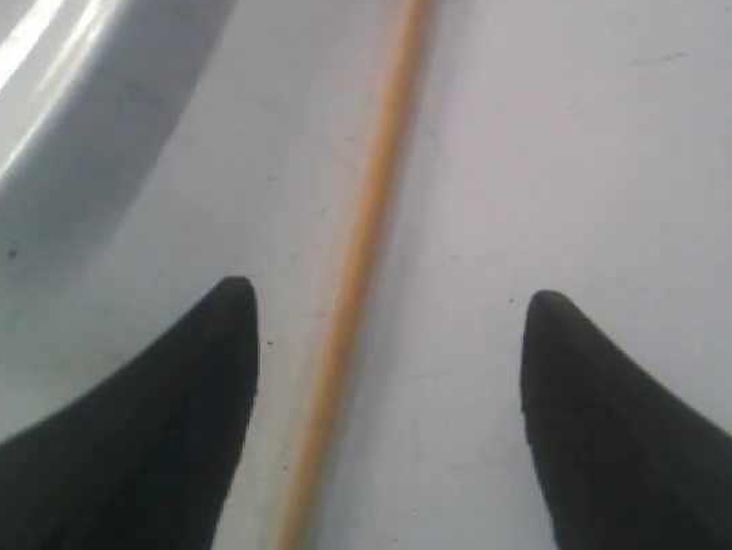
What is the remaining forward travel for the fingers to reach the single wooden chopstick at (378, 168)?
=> The approach depth from the fingertips to the single wooden chopstick at (378, 168) is about 0.058 m.
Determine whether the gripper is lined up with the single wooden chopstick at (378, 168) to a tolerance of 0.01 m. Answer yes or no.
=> No
